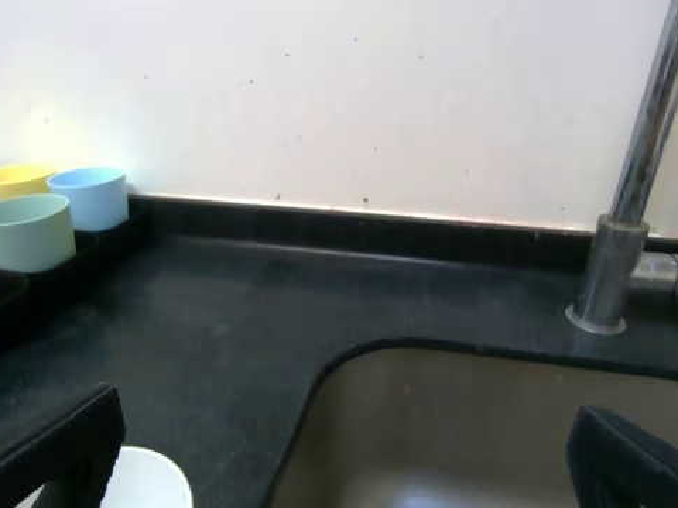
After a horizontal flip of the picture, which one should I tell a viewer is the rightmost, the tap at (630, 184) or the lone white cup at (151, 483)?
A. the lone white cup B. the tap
A
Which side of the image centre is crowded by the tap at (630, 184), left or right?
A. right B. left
A
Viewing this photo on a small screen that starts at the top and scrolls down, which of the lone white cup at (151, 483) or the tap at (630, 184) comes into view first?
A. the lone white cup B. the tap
B
